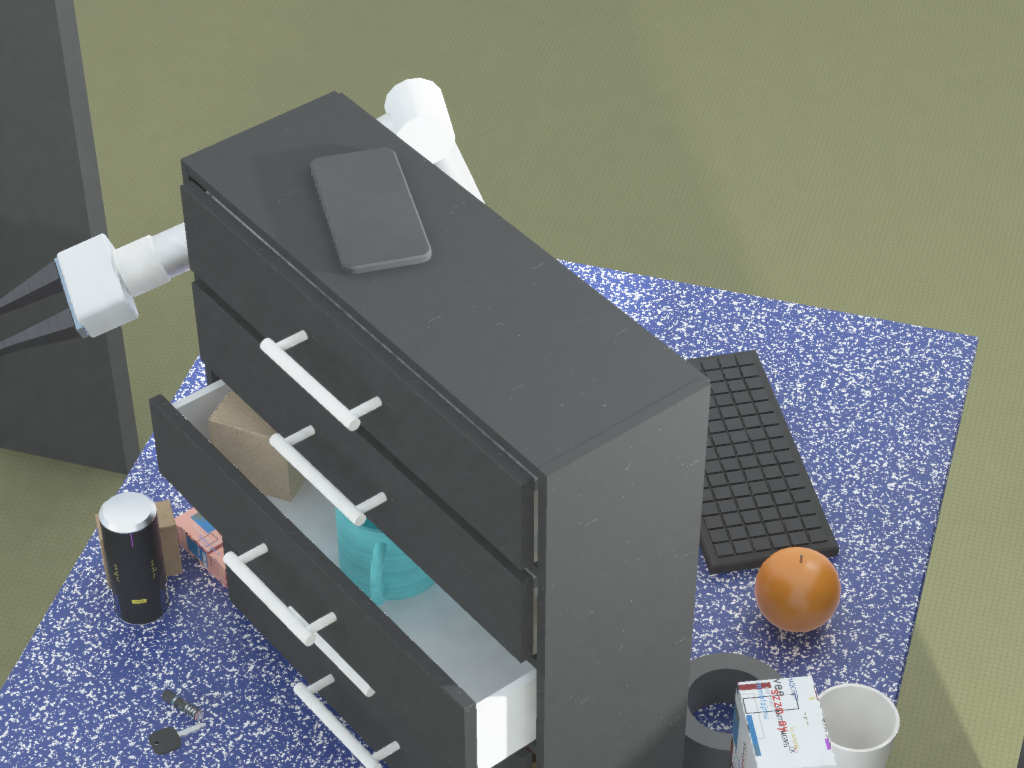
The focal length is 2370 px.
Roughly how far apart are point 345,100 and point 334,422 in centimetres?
29.3

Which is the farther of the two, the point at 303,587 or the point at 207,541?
the point at 207,541

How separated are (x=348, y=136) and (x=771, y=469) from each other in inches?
25.80

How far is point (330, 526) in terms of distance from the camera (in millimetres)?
2061

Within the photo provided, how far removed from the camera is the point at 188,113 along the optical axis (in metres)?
4.339

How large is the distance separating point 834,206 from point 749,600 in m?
1.940

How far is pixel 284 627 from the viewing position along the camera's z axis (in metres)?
2.188

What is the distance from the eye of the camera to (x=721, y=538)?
2330 mm

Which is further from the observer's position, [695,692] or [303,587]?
[695,692]

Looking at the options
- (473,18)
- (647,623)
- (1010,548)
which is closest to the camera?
(647,623)

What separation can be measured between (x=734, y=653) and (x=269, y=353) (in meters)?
0.578

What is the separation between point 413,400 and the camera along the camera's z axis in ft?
5.787

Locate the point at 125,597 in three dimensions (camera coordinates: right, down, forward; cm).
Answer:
(-36.5, 20.1, 224.0)

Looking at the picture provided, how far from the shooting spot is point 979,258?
13.204ft

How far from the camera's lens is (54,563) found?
350.0 centimetres

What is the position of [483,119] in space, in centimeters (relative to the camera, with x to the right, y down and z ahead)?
(-5.2, -48.2, 432.4)

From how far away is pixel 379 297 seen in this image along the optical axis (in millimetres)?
1817
